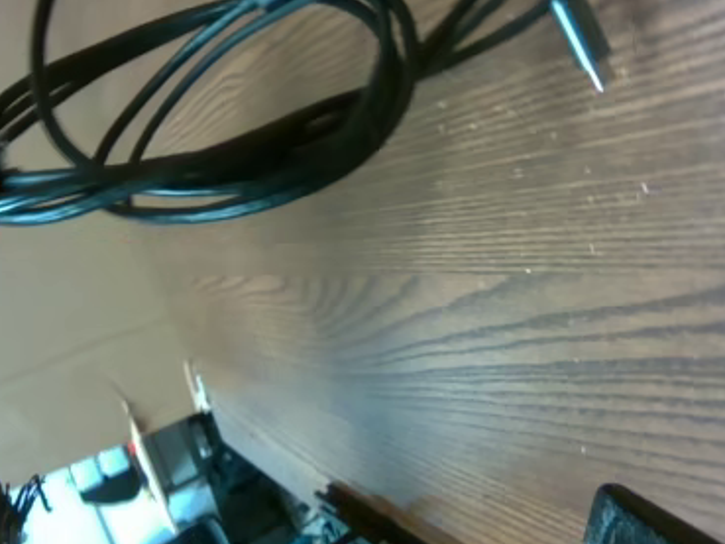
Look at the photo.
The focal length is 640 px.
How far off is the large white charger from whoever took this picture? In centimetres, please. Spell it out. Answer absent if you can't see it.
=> absent
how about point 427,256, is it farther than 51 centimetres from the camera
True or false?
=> false
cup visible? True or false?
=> false
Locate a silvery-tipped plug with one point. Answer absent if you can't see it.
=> 576,28
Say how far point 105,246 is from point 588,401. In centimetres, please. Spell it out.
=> seventy-six centimetres
